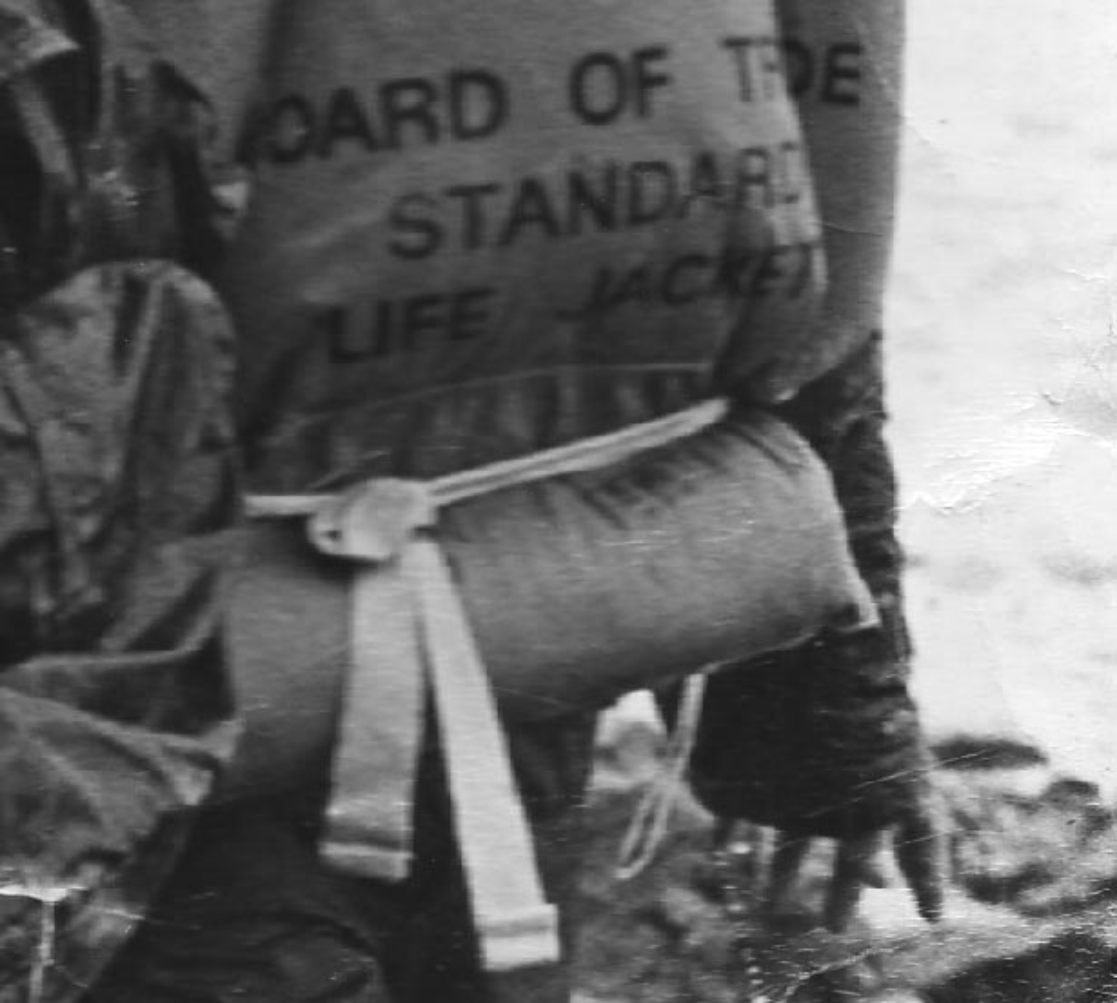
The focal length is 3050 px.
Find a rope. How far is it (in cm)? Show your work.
Pixel: (662, 787)
Endpoints: (627, 880), (703, 675)
Apparent span = sqrt((703 - 627)^2 + (880 - 675)^2) = 219 px
Real span: about 11.9 cm
Depth = focal length * real span / apparent span = 3050 * 11.9 / 219 = 165.7 cm
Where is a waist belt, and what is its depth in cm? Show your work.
Pixel: (454, 678)
Endpoints: (444, 476), (487, 967)
Apparent span = sqrt((487 - 444)^2 + (967 - 476)^2) = 493 px
Real span: about 24.2 cm
Depth = focal length * real span / apparent span = 3050 * 24.2 / 493 = 149.7 cm
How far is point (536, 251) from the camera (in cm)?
146.9
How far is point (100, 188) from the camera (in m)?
1.375
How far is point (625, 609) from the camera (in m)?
1.514
